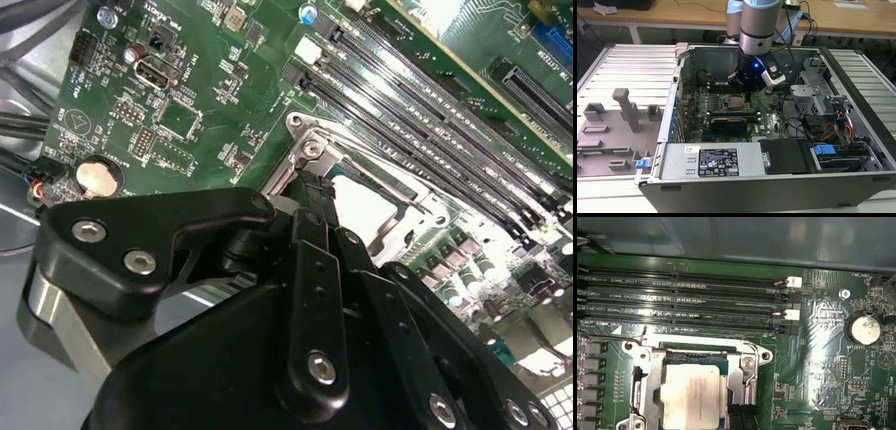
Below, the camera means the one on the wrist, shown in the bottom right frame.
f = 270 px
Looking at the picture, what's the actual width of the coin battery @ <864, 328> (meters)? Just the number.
0.024
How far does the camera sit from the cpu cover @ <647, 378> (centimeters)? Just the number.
17.6
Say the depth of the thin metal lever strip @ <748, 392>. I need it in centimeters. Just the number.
17.8
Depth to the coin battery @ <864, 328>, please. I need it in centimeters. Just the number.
17.9
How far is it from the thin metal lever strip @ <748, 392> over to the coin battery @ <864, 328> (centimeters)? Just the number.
8.8
